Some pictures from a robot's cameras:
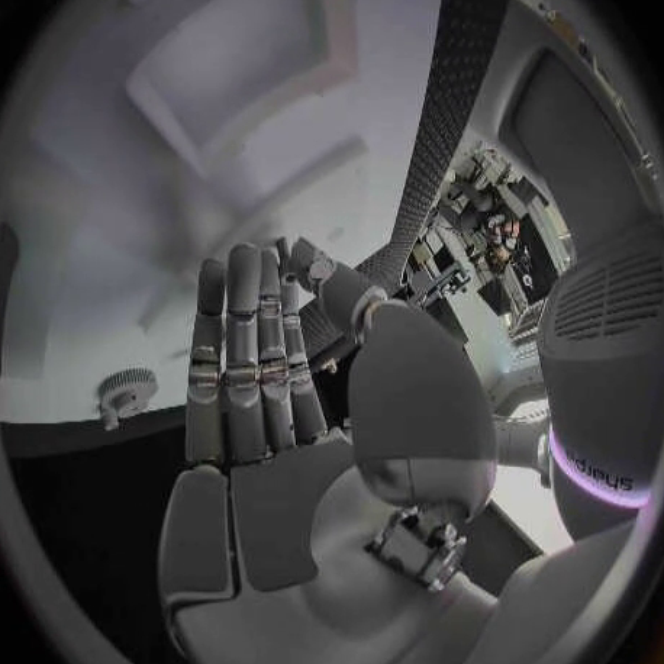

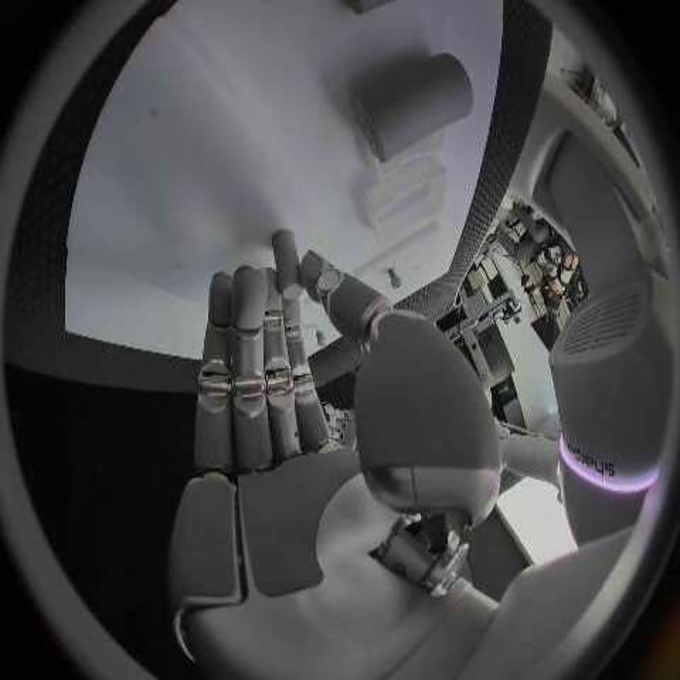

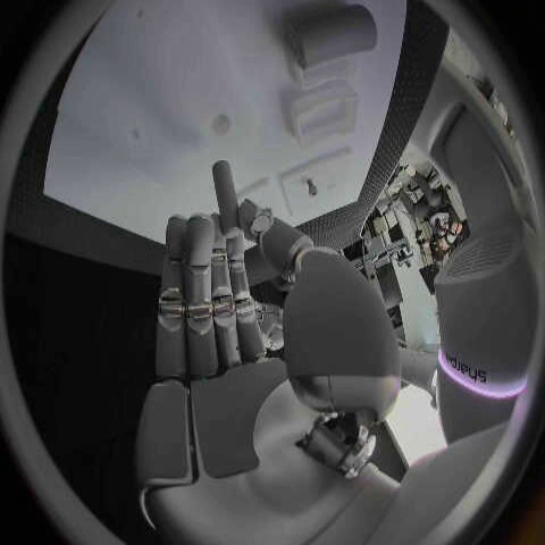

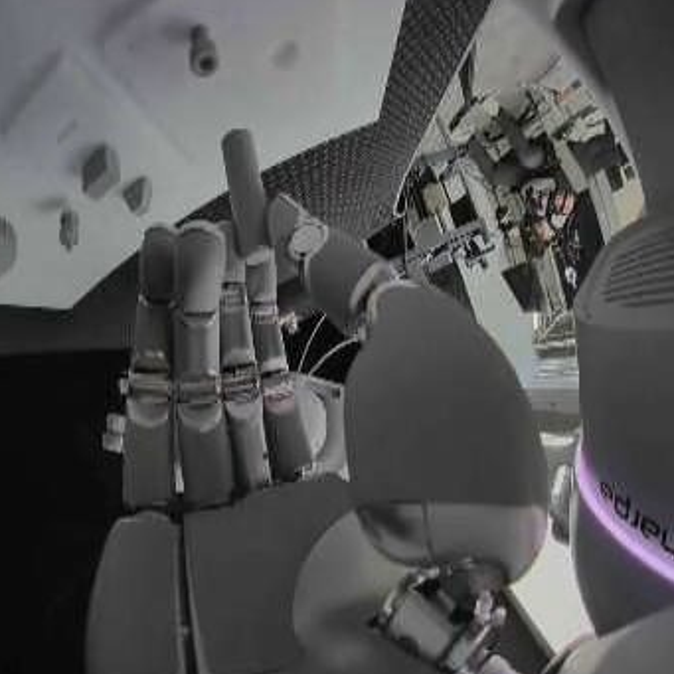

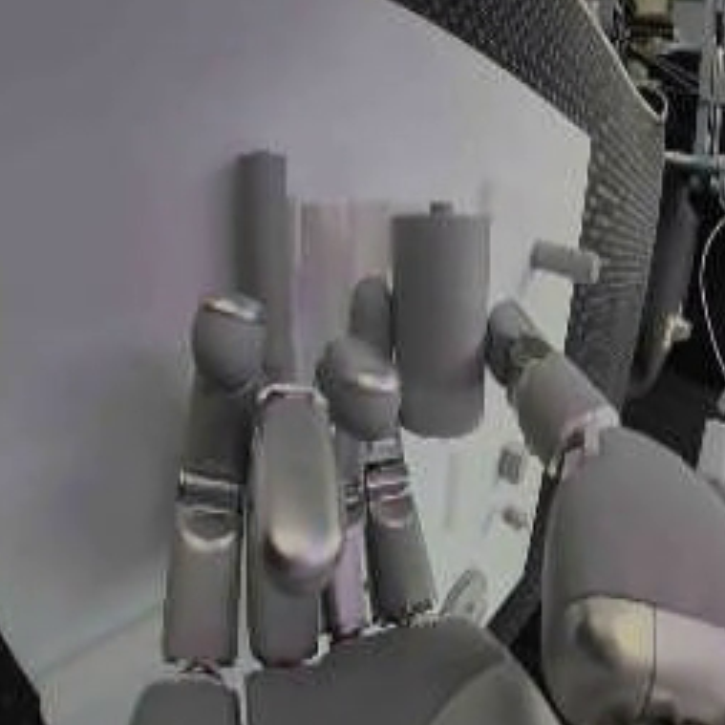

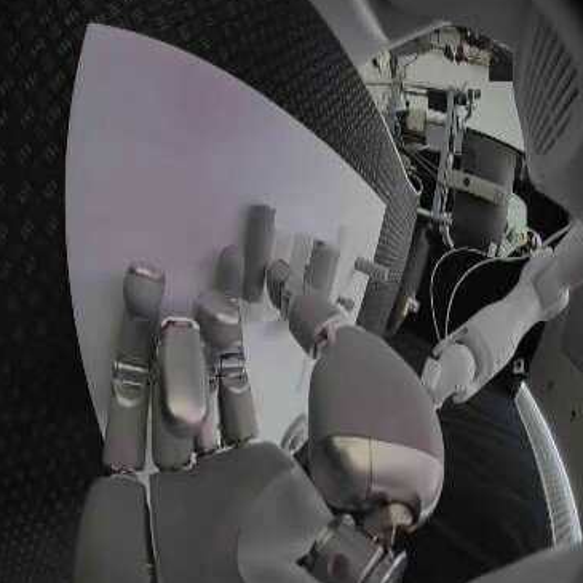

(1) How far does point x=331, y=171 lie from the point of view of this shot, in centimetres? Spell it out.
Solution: Nineteen centimetres
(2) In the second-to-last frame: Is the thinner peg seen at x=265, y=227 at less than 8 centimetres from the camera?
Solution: Nope
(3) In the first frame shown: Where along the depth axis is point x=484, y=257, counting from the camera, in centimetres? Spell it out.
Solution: Two hundred thirteen centimetres
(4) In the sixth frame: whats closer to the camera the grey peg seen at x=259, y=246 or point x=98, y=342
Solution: Point x=98, y=342
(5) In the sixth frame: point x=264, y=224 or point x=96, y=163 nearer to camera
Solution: Point x=96, y=163
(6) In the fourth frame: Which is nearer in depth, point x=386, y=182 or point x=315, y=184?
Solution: Point x=315, y=184
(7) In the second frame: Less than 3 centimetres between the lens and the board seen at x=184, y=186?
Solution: Nope
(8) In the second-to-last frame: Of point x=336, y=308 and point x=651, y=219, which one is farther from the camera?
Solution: Point x=651, y=219
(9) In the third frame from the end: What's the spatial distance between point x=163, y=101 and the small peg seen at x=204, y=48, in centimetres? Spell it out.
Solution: Five centimetres
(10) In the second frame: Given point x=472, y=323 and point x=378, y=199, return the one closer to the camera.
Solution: Point x=378, y=199
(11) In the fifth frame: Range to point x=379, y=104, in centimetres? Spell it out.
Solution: Fourteen centimetres
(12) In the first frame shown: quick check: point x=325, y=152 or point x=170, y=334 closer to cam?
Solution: Point x=325, y=152
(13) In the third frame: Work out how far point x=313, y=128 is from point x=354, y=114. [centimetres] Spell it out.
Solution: Six centimetres
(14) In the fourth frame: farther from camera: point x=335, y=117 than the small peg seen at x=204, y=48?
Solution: Yep
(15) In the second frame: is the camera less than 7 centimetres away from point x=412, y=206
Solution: Nope
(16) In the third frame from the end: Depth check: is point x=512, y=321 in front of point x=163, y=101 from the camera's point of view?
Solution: Nope
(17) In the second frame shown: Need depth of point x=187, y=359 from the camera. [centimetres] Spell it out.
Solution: Twenty-two centimetres
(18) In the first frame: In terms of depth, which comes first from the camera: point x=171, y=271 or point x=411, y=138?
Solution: Point x=171, y=271
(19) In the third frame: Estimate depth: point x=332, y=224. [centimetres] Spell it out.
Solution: Forty centimetres
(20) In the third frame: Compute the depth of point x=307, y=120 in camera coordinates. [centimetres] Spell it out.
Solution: Thirteen centimetres
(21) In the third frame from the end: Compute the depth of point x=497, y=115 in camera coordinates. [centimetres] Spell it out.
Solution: One hundred eighty centimetres
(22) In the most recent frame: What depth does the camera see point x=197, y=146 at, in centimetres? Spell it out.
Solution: Nine centimetres
